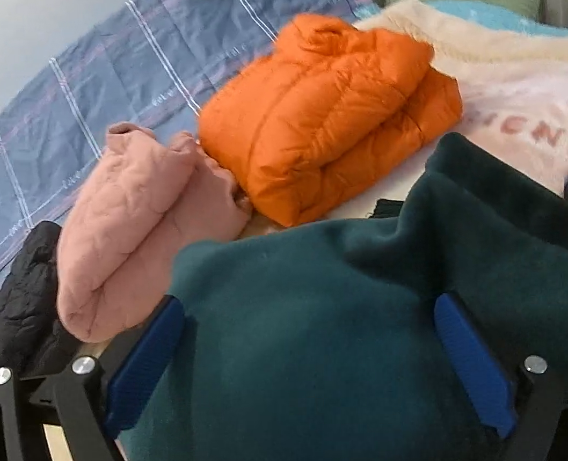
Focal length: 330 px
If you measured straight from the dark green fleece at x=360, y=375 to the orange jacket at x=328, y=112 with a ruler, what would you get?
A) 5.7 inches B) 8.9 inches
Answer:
B
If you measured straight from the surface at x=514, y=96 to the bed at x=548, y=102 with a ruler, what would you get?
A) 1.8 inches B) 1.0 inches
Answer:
A
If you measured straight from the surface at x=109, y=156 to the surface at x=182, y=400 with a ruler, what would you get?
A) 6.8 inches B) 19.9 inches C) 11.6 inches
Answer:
C
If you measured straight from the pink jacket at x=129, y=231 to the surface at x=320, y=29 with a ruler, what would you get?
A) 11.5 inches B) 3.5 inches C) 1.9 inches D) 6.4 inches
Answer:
A
